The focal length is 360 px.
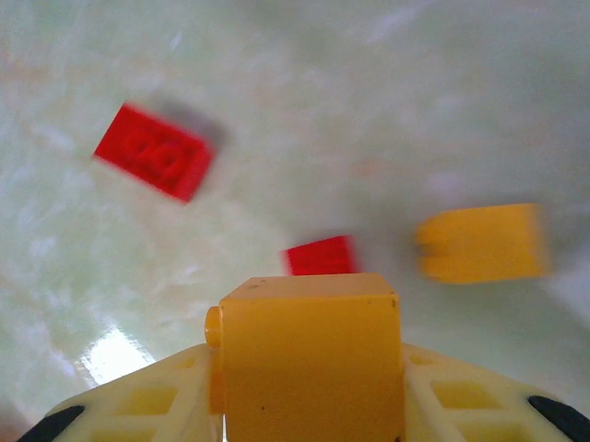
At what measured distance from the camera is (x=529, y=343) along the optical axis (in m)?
0.177

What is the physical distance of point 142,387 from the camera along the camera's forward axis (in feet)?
0.230

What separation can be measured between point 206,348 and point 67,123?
18.1cm

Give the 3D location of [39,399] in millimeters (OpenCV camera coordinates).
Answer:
(-134, 92, 184)

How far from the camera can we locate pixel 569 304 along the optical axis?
0.587 ft

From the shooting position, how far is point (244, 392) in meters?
0.073

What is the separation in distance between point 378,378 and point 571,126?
0.638 ft

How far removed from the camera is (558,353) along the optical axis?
0.578 feet

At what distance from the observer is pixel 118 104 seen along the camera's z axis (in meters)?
0.203

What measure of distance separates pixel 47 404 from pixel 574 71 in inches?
13.06

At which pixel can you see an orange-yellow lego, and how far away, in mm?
(309, 321), 72 mm

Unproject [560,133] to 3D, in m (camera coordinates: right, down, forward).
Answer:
(0.141, -0.047, 0.190)

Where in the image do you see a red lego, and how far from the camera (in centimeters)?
(154, 152), 17.6 centimeters

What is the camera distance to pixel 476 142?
19.2cm

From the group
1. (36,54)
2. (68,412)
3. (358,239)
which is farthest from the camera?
(36,54)

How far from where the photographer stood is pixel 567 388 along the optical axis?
0.174 m

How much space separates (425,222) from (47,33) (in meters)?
0.243

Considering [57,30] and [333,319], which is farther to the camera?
[57,30]

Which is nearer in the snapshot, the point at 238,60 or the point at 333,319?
the point at 333,319
